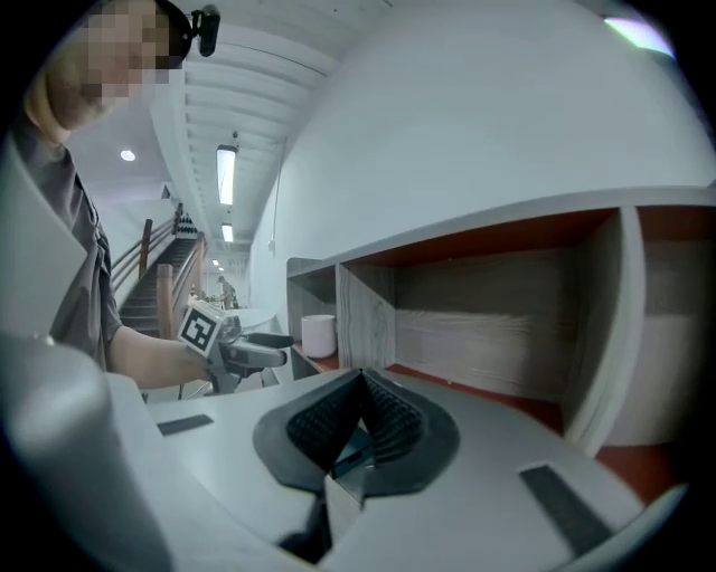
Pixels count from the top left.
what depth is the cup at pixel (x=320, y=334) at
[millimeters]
382 millimeters
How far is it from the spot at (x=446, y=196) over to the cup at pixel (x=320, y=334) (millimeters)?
397 millimeters
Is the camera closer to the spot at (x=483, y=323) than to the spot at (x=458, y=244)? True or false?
false
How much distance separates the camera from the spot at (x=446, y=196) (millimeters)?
278 millimeters
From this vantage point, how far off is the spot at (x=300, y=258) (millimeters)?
530 millimeters
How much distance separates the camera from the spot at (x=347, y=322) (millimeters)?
273 millimeters
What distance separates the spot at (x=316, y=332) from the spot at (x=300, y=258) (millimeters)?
264 millimeters
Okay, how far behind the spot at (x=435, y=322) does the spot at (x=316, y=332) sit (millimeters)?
96 millimeters
